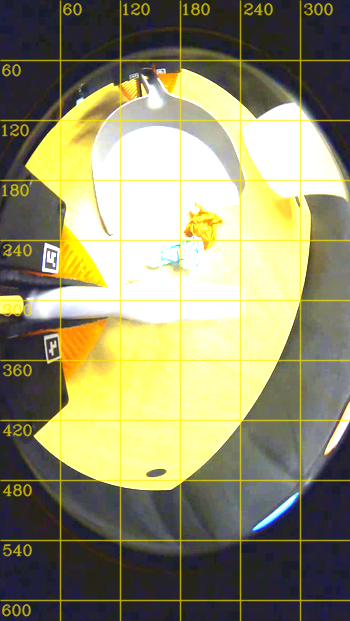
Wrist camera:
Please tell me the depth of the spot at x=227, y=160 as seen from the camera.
17.3cm
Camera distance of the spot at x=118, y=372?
16.9cm
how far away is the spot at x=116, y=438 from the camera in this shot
18.2cm
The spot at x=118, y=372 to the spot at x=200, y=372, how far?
11.6cm
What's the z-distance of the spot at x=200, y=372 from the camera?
21.3cm
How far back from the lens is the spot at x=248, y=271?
21.6cm
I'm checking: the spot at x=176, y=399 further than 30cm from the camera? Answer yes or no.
No
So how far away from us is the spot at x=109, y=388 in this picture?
16.7cm
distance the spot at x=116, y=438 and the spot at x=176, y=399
11.8cm
